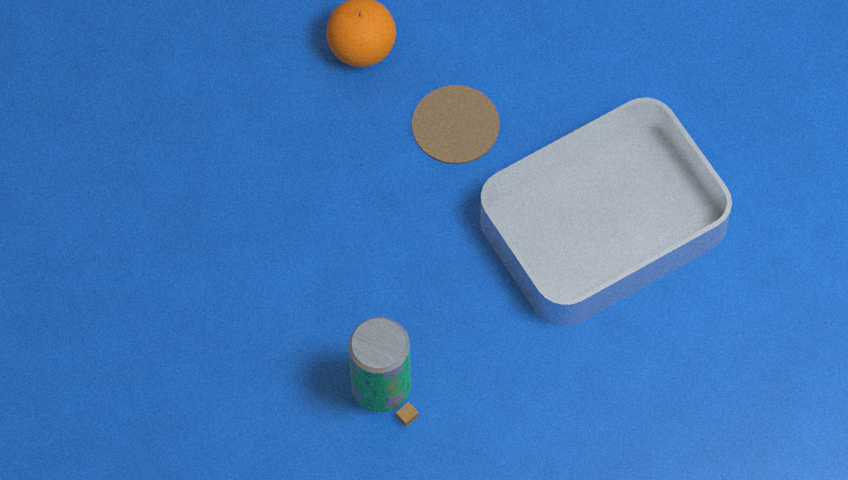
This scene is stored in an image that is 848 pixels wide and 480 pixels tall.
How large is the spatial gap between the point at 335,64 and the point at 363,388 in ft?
1.449

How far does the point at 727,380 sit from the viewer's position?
2961 mm

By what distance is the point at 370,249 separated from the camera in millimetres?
3032

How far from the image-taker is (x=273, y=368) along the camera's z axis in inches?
116.96

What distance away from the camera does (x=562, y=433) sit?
9.631 ft

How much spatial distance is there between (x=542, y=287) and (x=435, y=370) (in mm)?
157

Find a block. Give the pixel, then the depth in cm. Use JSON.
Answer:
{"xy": [407, 414], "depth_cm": 293.3}

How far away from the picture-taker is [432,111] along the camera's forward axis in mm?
3103

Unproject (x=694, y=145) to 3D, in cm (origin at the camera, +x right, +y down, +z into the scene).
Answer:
(30.6, -10.7, 301.7)

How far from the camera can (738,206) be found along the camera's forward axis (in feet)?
10.014

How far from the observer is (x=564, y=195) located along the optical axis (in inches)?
120.33

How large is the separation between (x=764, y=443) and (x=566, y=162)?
0.404m

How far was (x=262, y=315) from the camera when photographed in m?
2.998

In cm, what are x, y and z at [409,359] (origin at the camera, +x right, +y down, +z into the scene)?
(-1.6, 12.9, 287.5)

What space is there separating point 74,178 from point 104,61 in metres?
0.156

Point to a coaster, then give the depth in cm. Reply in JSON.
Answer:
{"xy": [455, 124], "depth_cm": 309.5}
